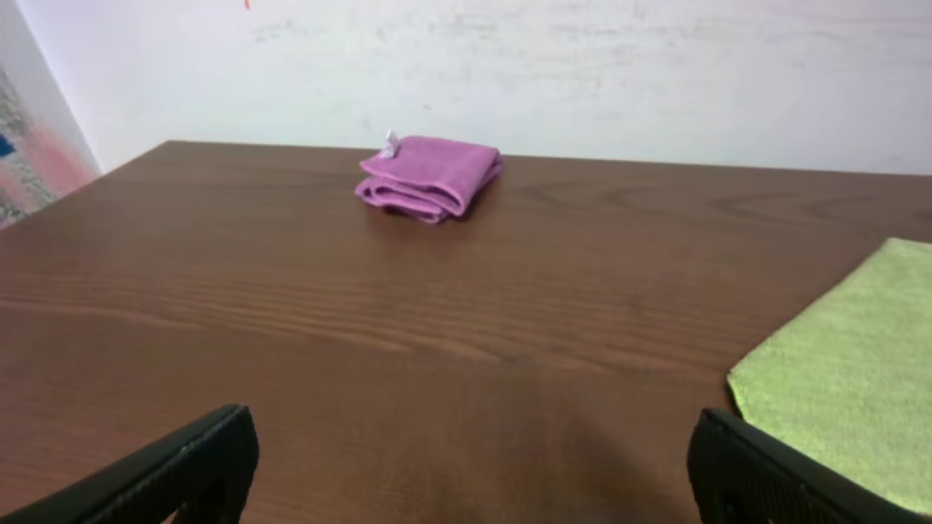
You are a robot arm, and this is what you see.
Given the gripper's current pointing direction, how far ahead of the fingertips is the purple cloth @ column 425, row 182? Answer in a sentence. Along the gripper's pointing direction, the purple cloth @ column 425, row 182 lies ahead of the fingertips by 36.9 cm.
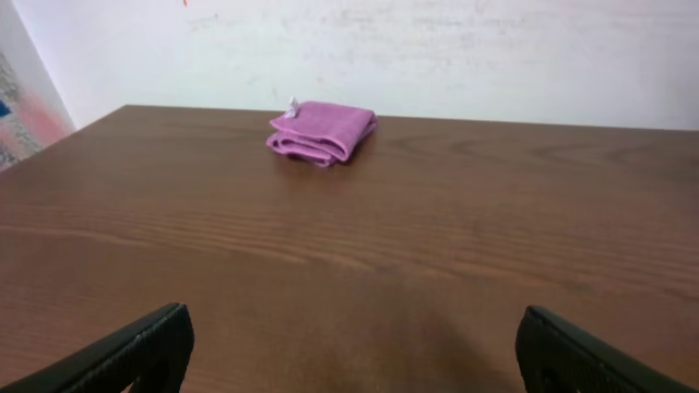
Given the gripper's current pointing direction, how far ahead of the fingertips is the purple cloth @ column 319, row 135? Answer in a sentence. Along the gripper's pointing direction, the purple cloth @ column 319, row 135 lies ahead of the fingertips by 36.9 cm.
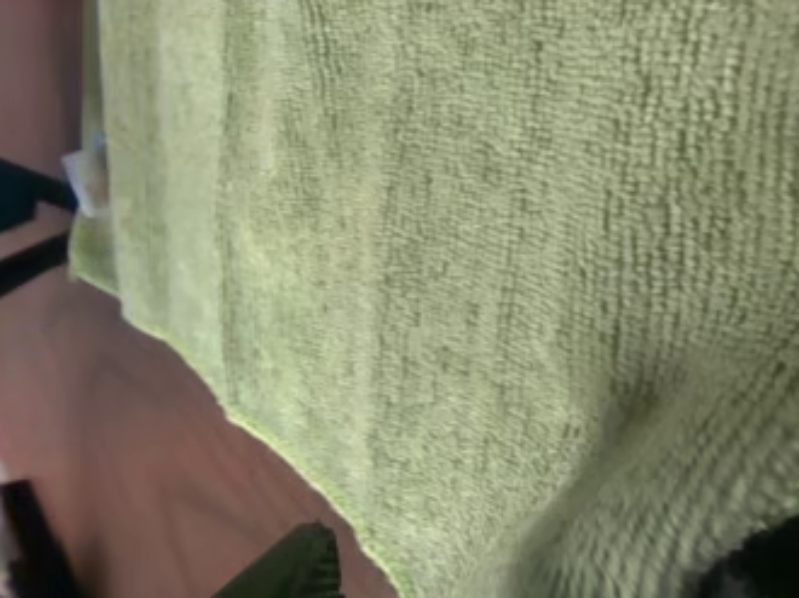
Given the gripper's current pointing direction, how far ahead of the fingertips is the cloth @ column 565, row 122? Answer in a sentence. Along the gripper's pointing direction, the cloth @ column 565, row 122 lies ahead of the fingertips by 2.8 cm.
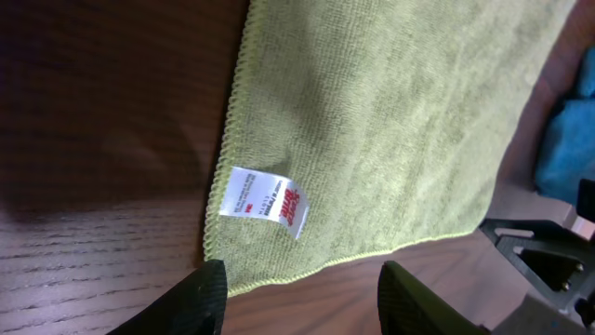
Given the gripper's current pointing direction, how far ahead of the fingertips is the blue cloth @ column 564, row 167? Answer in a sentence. Along the gripper's pointing direction, the blue cloth @ column 564, row 167 lies ahead of the fingertips by 27.1 cm.
